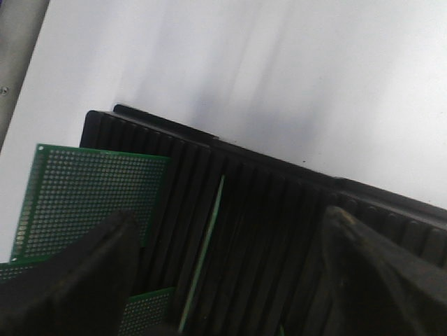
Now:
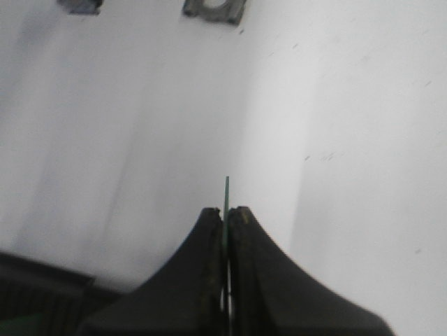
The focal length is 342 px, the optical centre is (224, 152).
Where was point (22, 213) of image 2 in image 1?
[145, 71]
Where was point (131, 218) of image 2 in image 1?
[262, 82]
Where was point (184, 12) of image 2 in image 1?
out of view
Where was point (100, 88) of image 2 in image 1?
out of view
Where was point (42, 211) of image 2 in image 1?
[165, 71]
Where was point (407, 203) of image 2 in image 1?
out of view
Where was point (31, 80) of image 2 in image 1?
out of view
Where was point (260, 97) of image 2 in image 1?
out of view
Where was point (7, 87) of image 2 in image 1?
out of view
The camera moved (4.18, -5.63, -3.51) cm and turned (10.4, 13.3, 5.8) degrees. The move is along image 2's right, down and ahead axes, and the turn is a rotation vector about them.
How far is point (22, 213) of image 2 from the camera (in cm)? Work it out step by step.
Match in image 1: (145, 71)
Lens distortion: small
With the camera's turn undone = (145, 71) rotated by (-10.4, -13.3, -5.8) degrees = (53, 144)
Shift in y = 144 - 213 = -69 px
Pixels from centre = 144 - 152 = -8 px
Depth = (focal length * move down - pixels from centre * move ahead) / shift = (342 * (-5.63) - (-8) * (-3.51)) / (-69) = (-1925.46 - 28.08) / (-69) = -1953.54 / (-69) = 28.3 cm
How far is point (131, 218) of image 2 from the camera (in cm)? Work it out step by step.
Match in image 1: (262, 82)
Lens distortion: small
With the camera's turn undone = (262, 82) rotated by (-10.4, -13.3, -5.8) degrees = (178, 146)
Shift in y = 146 - 218 = -72 px
Pixels from centre = 146 - 152 = -6 px
Depth = (focal length * move down - pixels from centre * move ahead) / shift = (342 * (-5.63) - (-6) * (-3.51)) / (-72) = (-1925.46 - 21.06) / (-72) = -1946.52 / (-72) = 27.0 cm
